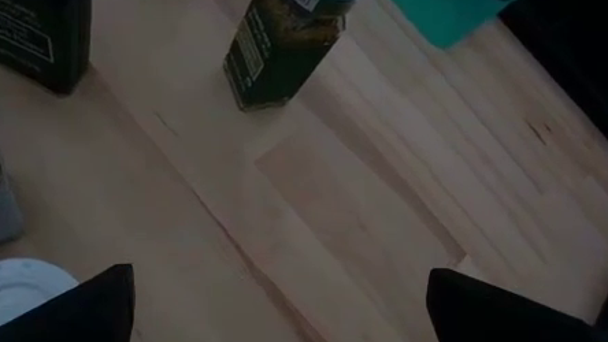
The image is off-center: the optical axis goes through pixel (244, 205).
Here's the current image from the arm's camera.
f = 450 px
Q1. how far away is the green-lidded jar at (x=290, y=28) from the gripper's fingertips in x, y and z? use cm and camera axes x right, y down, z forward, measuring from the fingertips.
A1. (1.3, -11.4, 13.0)

